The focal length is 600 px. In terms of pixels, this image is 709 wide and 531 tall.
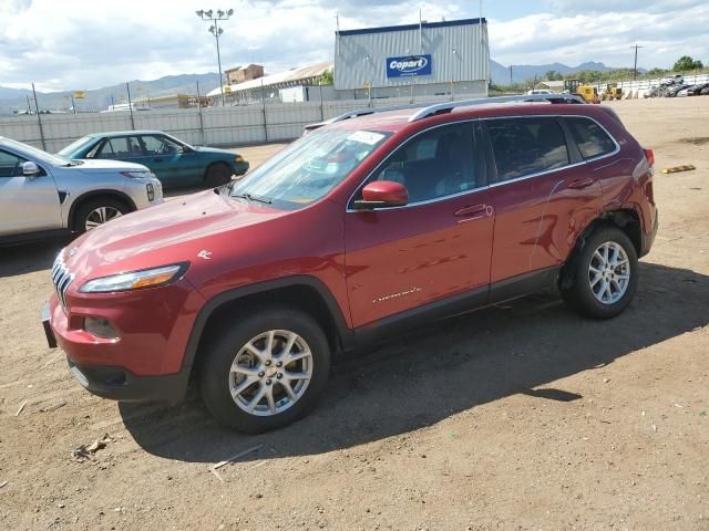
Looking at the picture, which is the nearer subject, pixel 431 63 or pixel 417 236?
pixel 417 236

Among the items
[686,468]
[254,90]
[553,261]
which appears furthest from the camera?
[254,90]

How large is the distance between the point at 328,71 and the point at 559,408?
76.6m

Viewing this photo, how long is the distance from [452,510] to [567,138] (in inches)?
120

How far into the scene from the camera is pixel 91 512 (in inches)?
115

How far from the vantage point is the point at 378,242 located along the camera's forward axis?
365cm

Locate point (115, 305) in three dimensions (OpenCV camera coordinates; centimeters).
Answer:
(-122, 21, 310)

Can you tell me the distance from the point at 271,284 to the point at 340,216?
1.99 ft

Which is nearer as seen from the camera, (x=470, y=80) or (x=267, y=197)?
(x=267, y=197)

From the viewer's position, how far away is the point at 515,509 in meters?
2.77

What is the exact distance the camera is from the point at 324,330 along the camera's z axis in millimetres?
3736

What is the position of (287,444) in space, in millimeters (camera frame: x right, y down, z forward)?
(-376, 1003, 3391)

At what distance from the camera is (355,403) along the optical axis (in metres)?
3.79

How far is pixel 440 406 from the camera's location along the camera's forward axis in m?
3.70

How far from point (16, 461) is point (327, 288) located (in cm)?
197

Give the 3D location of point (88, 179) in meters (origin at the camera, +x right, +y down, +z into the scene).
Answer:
(-3.51, -1.13, 7.96)

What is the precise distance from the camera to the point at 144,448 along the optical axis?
343 centimetres

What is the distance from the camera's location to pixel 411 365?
426 centimetres

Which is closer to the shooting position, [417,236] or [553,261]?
[417,236]

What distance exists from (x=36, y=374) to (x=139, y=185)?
14.6 feet

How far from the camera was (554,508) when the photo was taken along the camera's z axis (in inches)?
109

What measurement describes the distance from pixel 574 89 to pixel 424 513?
168 feet

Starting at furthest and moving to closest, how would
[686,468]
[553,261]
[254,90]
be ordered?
[254,90], [553,261], [686,468]
